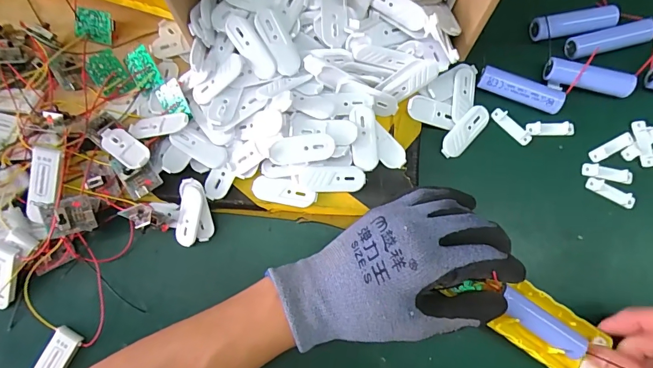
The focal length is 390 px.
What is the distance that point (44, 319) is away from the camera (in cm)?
30.2

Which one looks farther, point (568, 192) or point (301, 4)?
point (568, 192)

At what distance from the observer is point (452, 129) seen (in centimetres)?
31.7

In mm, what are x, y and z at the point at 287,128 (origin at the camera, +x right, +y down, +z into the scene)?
(-29, -41, 290)

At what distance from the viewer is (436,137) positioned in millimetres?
318

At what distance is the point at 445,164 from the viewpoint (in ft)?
1.043

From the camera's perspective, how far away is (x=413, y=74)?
0.972ft

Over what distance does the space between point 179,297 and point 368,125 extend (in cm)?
20.0

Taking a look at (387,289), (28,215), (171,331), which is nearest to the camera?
(387,289)

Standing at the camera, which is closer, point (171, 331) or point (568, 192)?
point (171, 331)

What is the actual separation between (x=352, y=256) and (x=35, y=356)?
249 millimetres

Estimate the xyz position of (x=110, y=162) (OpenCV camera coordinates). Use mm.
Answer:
(-163, -16, 298)

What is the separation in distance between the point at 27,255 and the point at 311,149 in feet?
0.743

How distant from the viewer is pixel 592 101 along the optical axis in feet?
1.042

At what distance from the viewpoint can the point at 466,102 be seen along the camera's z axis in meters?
0.319

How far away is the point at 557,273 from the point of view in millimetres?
303

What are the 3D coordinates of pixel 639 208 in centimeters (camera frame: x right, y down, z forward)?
(24.3, 1.9, 30.6)

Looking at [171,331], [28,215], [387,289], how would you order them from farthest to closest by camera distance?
[28,215] → [171,331] → [387,289]

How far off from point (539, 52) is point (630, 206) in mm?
143

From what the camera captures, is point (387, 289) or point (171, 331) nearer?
point (387, 289)

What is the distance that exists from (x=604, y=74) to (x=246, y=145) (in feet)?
0.933

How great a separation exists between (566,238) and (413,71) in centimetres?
17.7

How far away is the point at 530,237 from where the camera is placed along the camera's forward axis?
0.308m
